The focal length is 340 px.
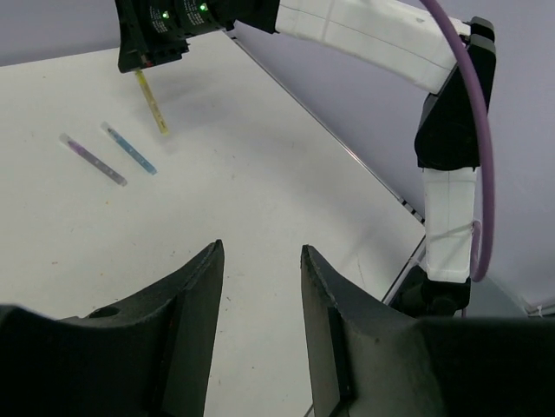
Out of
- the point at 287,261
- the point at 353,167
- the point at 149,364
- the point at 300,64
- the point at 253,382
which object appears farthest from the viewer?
the point at 300,64

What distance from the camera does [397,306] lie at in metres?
0.588

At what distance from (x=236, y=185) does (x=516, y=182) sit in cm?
54.7

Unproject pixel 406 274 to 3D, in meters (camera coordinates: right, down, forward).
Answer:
(0.252, 0.123, 0.656)

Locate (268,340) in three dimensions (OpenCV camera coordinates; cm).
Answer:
(-1.1, 18.2, 47.7)

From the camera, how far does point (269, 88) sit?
2.627ft

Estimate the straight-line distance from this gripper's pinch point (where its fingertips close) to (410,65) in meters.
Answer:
0.269

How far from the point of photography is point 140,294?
0.293 ft

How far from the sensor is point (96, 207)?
0.478 metres

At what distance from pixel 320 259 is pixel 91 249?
0.416 meters

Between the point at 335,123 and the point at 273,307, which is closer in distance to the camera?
the point at 273,307

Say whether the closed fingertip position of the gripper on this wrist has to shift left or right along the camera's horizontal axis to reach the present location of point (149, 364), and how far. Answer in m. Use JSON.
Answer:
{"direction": "left", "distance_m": 0.018}

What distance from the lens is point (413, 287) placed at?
1.909 feet

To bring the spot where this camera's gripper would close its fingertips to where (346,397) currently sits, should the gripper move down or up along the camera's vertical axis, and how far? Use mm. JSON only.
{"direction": "down", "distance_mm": 20}

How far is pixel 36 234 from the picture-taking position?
427 millimetres

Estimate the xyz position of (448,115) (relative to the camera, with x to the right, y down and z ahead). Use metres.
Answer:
(0.165, -0.091, 0.322)

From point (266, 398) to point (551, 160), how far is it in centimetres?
63.5

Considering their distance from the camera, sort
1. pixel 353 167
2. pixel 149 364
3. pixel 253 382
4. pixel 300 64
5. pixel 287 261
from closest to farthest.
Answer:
pixel 149 364 < pixel 253 382 < pixel 287 261 < pixel 353 167 < pixel 300 64

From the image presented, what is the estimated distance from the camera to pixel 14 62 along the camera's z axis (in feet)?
1.832

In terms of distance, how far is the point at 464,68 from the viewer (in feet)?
0.938

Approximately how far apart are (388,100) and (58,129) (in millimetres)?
634

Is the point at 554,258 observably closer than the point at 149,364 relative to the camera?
No

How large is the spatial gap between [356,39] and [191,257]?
1.156 feet

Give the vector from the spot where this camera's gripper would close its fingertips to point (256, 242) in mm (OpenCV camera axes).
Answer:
(-27, 34, 406)

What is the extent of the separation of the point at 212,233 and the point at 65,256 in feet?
0.655

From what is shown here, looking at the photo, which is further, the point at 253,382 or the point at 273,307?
the point at 273,307

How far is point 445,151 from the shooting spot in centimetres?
34.5
